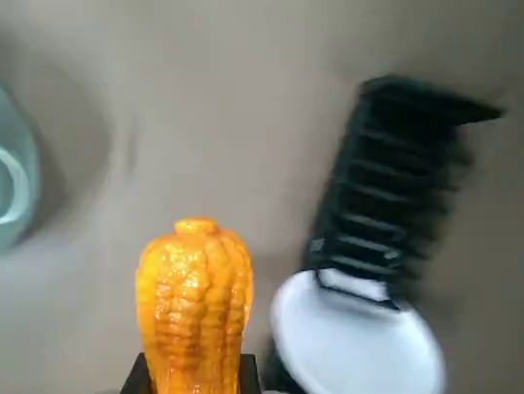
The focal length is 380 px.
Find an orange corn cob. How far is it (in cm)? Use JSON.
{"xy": [194, 274], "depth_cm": 13.2}
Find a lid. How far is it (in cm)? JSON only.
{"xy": [365, 358], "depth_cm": 41.1}
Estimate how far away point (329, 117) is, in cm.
43.3
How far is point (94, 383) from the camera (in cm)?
53.1
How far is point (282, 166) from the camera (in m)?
0.448
